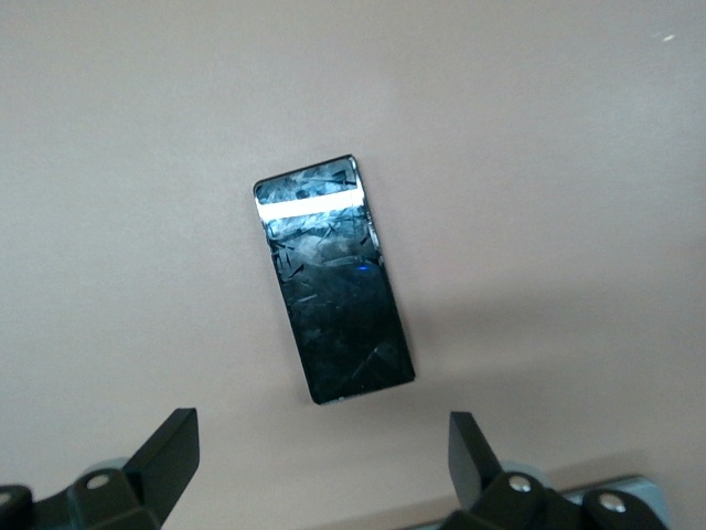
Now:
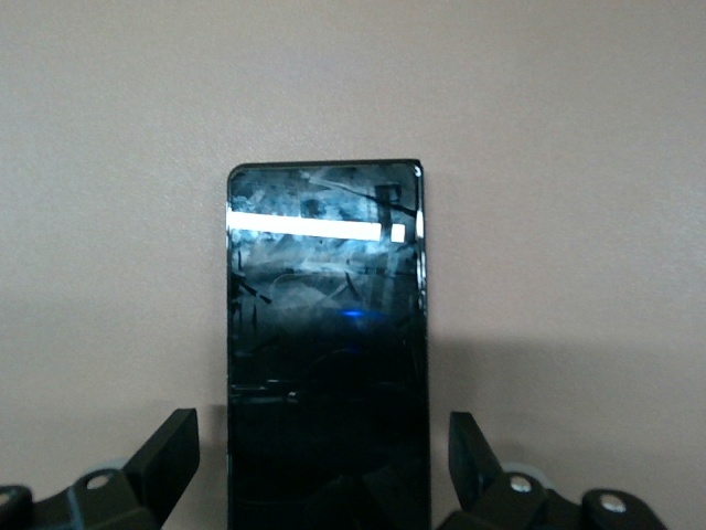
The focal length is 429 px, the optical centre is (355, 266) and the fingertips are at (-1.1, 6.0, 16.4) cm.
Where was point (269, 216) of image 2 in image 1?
[281, 203]
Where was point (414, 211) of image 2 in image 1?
[355, 183]
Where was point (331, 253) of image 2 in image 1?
[318, 217]
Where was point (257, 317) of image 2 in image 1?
[289, 258]
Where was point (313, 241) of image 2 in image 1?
[307, 214]
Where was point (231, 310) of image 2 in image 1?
[275, 260]
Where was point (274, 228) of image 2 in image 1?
[285, 214]
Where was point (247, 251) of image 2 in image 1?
[274, 226]
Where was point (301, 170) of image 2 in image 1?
[290, 176]
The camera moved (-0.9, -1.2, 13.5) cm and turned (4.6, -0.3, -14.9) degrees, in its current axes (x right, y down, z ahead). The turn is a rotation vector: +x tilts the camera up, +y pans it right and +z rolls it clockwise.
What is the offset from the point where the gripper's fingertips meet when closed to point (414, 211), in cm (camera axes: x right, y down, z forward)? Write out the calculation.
In image 1: (355, 183)
Lens distortion: small
With the camera's turn undone = (355, 183) rotated by (-4.6, 0.3, 14.9) degrees = (374, 221)
Parallax in x = 374 - 414 = -40 px
Pixels from centre = 374 - 355 = 19 px
Depth = (focal length * move right - pixels from centre * move ahead) / parallax = (429 * (-0.9) - 19 * 13.5) / (-40) = (-386.1 - 256.5) / (-40) = -642.6 / (-40) = 16.1 cm
Right of the camera = (x - centre x) * depth / focal length = (414 - 355) * 16.1 / 429 = 2.2 cm
Down from the camera = (y - centre y) * depth / focal length = (211 - 266) * 16.1 / 429 = -2.1 cm
From the fingertips = (right, down, depth) - fingertips = (2.2, -2.1, 16.1) - (-1.1, 6.0, 16.4) = (3.3, -8.1, -0.3) cm
Between the fingers? no
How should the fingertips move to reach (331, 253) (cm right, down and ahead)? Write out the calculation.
In image 1: (318, 217)
Lens distortion: small, but there's too little parallax to triangulate reliably
Depth by eye ≈ 15.3 cm
Right of the camera = (x - centre x) * depth / focal length = (331 - 355) * 15.3 / 429 = -0.9 cm
Down from the camera = (y - centre y) * depth / focal length = (253 - 266) * 15.3 / 429 = -0.5 cm
From the fingertips = (right, down, depth) - fingertips = (-0.9, -0.5, 15.3) - (-1.1, 6.0, 16.4) = (0.2, -6.5, -1.1) cm
Between the fingers? no
